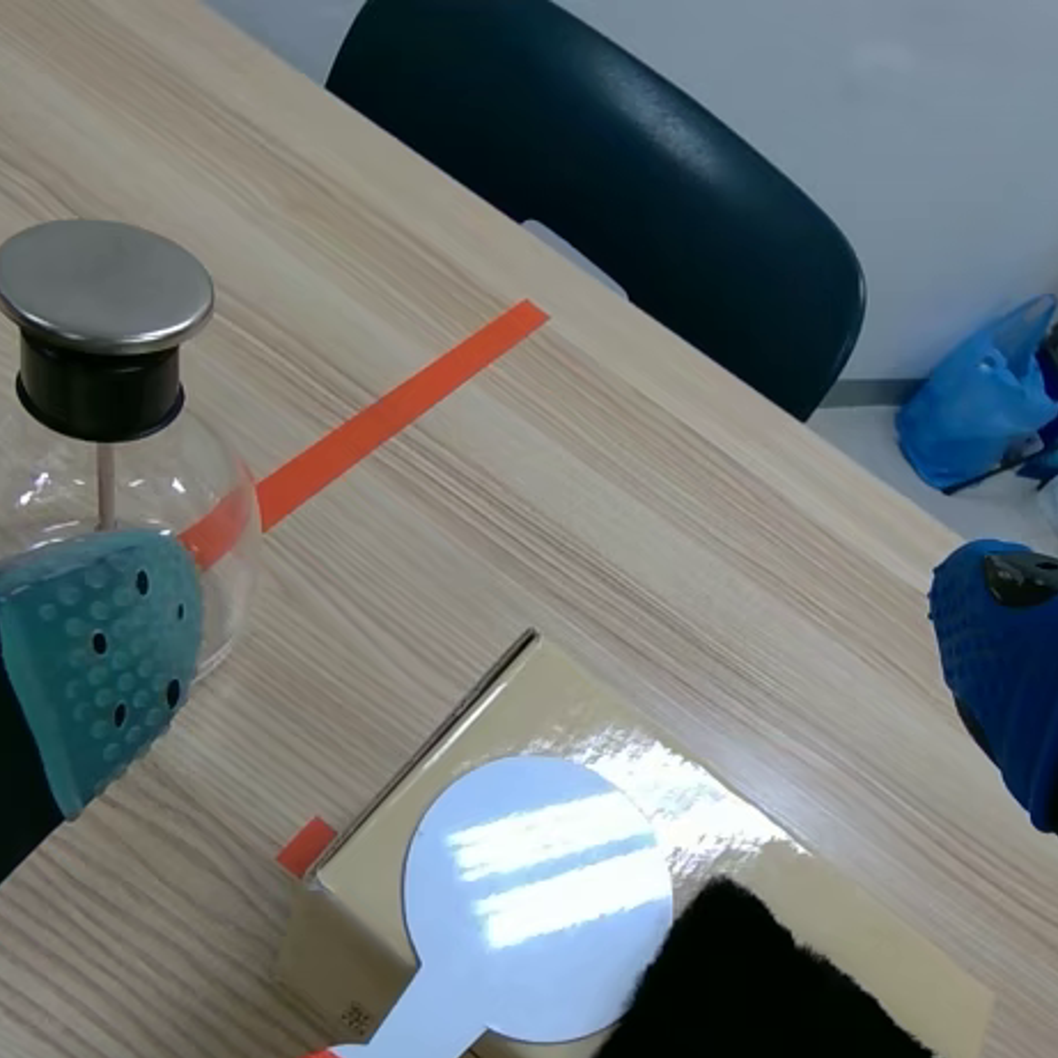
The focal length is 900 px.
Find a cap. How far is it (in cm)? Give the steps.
Pixel: (102, 297)
Endpoints: (102, 221), (102, 441)
Size in pixels = 441 - 221 = 220 px
True size ≈ 6.2 cm
Depth = focal length · true size / size in pixels = 900 · 6.2 / 220 = 25.4 cm
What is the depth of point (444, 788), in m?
0.25
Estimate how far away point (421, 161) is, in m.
0.60
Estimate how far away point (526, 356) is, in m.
0.52
